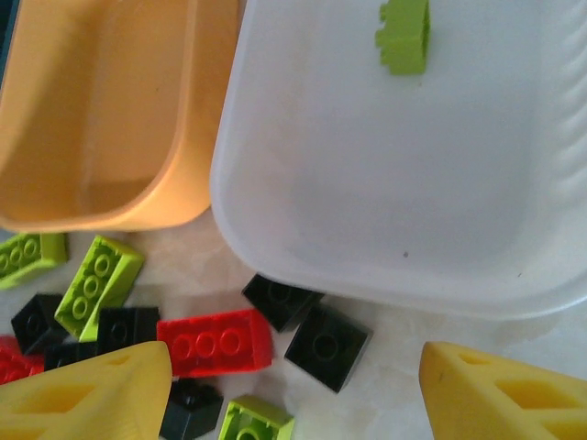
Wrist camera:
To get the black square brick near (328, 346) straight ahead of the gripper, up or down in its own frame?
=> Down
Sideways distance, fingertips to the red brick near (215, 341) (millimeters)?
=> Left 43 millimeters
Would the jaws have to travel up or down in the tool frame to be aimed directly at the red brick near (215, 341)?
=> Down
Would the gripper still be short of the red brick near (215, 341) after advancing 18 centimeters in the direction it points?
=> No
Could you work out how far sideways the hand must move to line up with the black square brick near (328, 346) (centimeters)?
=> Right 1.6 centimeters
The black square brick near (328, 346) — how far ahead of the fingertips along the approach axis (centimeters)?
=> 6.1 centimeters
